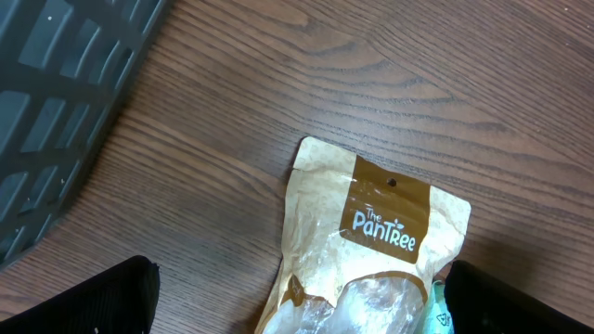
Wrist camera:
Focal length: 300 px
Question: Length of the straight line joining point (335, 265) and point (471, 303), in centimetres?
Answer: They're about 13.3 cm apart.

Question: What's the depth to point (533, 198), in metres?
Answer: I'd estimate 0.258 m.

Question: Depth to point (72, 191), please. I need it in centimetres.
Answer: About 21.5 cm.

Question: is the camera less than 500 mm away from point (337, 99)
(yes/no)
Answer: yes

